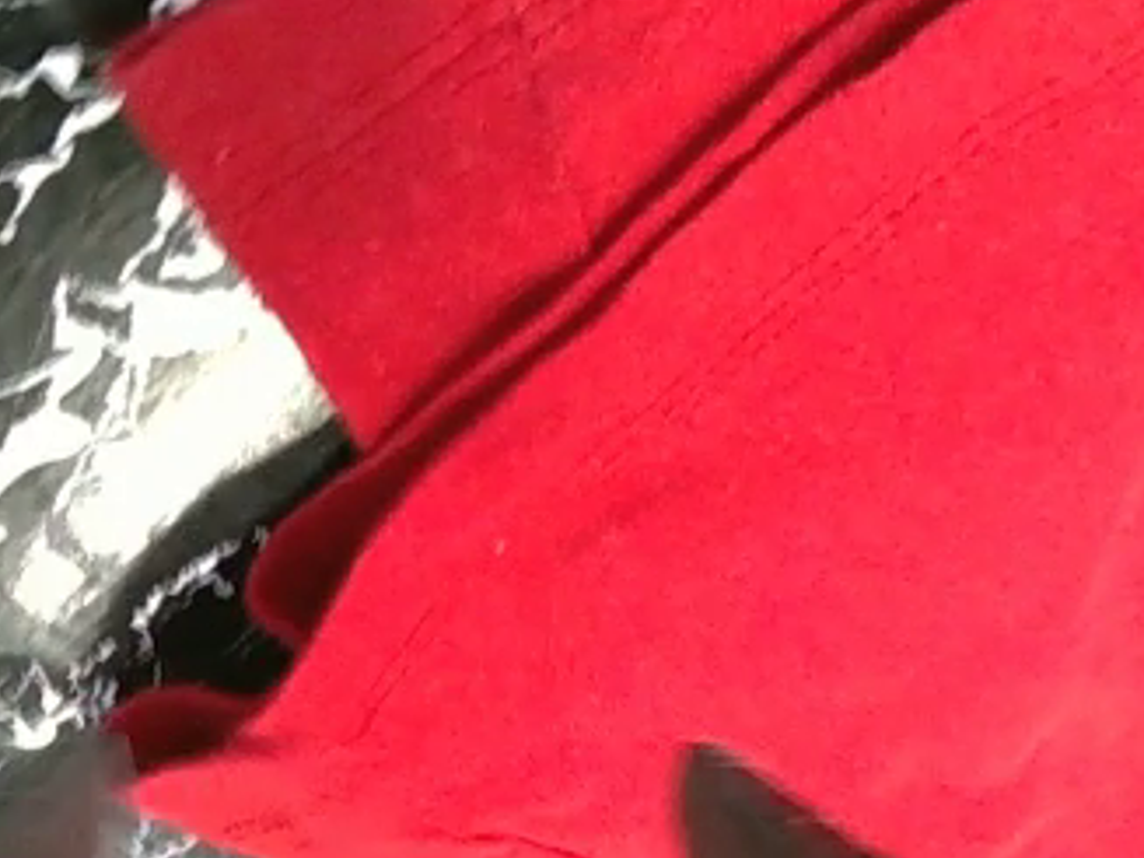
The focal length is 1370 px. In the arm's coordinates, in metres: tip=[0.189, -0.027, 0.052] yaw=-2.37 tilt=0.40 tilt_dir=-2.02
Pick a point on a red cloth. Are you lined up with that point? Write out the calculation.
Red cloth: pixel (883, 222)
Where the gripper would land: (277, 540)
Gap right in the image ≈ 0.084 m
Gap up in the image ≈ 0.032 m
Image right, in the arm's axes = (cos(yaw), sin(yaw)) = (cos(-2.37), sin(-2.37)) = (-0.717, -0.697)
Image up, in the arm's axes = (-sin(yaw), cos(yaw)) = (0.697, -0.717)
Move = gap right × image right + gap up × image up = 0.084 × (-0.717, -0.697) + 0.032 × (0.697, -0.717) = (-0.038, -0.081) m
New position = tip + move = (0.189, -0.027) + (-0.038, -0.081) = (0.151, -0.108) m
Length of the move = √((-0.038)² + (-0.081)²) = 0.089 m
Lined up (within 0.02 m)? 0.089 ≥ 0.02, so no
